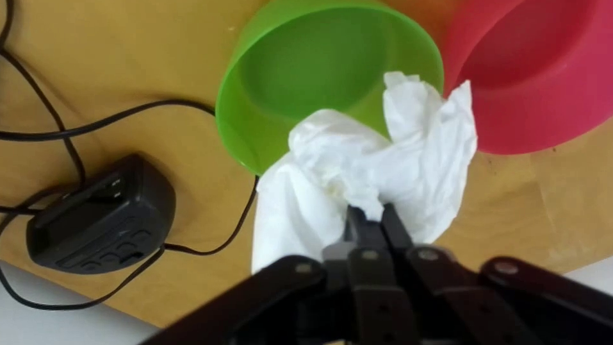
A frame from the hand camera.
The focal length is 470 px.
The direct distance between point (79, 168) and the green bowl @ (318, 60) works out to 15.8 centimeters.
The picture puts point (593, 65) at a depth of 29.0 centimeters.
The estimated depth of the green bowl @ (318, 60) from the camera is 27.6 centimeters.
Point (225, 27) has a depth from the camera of 25.1 centimeters.
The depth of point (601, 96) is 28.8 centimeters.
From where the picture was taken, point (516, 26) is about 28.8 centimeters away.
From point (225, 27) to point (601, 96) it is 22.2 centimeters.
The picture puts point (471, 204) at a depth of 41.1 centimeters.
